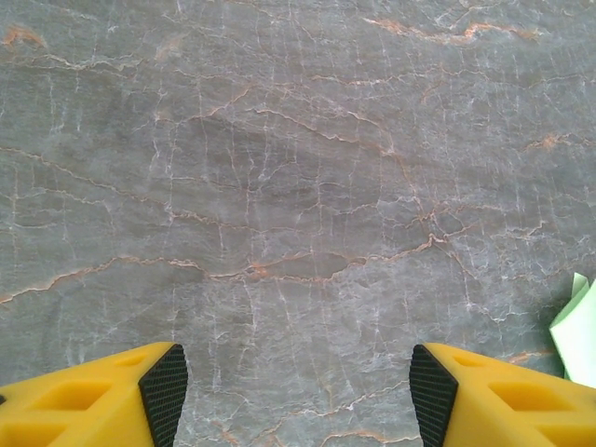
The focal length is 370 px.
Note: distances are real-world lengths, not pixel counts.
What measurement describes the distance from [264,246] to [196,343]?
65 millimetres

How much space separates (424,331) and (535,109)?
218 mm

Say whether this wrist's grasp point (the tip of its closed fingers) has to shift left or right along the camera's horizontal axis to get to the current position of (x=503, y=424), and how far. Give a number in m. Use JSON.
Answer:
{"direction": "right", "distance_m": 0.032}

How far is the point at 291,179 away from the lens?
230mm

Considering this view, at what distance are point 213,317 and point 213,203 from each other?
0.064m

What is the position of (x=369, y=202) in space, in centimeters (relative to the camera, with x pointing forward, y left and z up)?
(24.4, -5.0, 1.5)

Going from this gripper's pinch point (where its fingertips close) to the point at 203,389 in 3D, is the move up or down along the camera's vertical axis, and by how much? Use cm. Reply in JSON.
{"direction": "down", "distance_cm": 5.3}

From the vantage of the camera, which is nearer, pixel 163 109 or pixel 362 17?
pixel 163 109

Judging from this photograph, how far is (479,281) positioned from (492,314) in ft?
0.080

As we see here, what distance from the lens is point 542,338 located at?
0.876 ft

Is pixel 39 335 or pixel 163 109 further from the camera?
pixel 163 109

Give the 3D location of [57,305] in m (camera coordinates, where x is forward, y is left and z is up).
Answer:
(0.181, 0.118, -0.041)

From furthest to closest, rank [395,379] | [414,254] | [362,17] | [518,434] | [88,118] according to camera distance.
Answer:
[362,17] → [414,254] → [395,379] → [88,118] → [518,434]

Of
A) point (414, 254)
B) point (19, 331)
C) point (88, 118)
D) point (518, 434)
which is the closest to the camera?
point (518, 434)

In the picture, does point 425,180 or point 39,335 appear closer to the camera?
point 39,335

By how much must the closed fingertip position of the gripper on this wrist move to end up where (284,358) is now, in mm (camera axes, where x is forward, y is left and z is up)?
(116, 6, -42)

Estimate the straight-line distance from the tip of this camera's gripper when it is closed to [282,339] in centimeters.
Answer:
12.2

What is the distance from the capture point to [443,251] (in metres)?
0.254

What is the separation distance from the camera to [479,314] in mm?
254

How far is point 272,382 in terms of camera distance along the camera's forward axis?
205mm

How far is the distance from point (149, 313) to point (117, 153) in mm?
90

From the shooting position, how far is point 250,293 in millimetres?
210

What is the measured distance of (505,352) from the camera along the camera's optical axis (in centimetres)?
25.5

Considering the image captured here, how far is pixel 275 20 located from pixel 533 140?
22.8 centimetres

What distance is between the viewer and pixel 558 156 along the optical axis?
306 mm

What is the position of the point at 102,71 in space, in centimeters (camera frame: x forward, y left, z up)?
(20.8, 10.9, 8.8)

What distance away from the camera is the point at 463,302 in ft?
0.827
